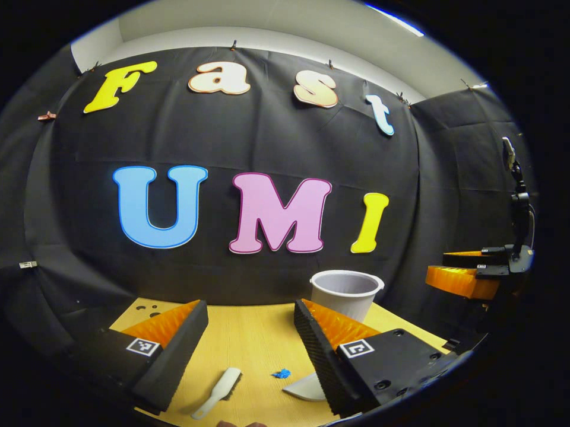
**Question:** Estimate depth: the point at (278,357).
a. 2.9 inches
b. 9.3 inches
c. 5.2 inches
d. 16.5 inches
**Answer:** d

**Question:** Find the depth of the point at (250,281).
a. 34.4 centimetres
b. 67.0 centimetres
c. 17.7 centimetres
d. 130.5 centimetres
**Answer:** b

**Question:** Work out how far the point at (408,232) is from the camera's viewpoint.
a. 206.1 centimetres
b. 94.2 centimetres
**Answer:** b

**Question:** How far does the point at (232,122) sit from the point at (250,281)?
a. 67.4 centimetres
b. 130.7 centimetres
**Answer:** a

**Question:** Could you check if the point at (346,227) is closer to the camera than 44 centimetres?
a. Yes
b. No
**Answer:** b

